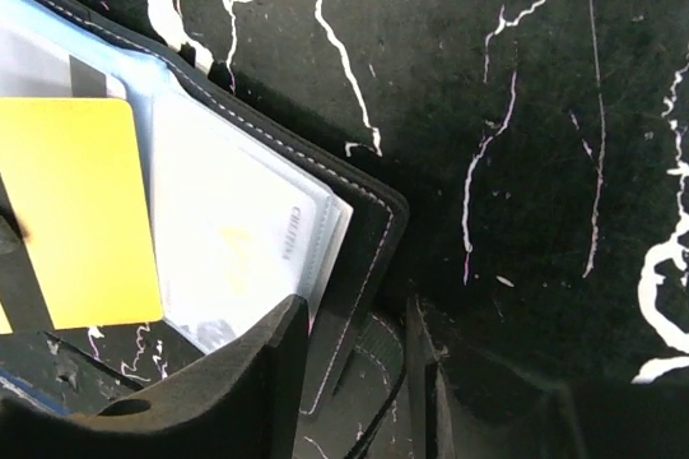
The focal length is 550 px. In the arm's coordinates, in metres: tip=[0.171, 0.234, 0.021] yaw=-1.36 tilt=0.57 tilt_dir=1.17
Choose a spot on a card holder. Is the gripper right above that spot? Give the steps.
Card holder: at (380, 207)
Going straight down, the gripper lands at: (361, 298)
Gap right in the image ≈ 0.006 m
Gap up in the image ≈ 0.030 m
Image right, in the arm's axes = (cos(yaw), sin(yaw)) = (cos(-1.36), sin(-1.36)) = (0.209, -0.978)
Image up, in the arm's axes = (-sin(yaw), cos(yaw)) = (0.978, 0.209)
Move = gap right × image right + gap up × image up = 0.006 × (0.209, -0.978) + 0.030 × (0.978, 0.209) = (0.031, 0.000) m
Target = tip + move = (0.171, 0.234) + (0.031, 0.000) = (0.202, 0.234) m
Distance to move = √(0.031² + 0.000²) = 0.031 m
Lined up (within 0.02 m)? 0.031 ≥ 0.02, so no
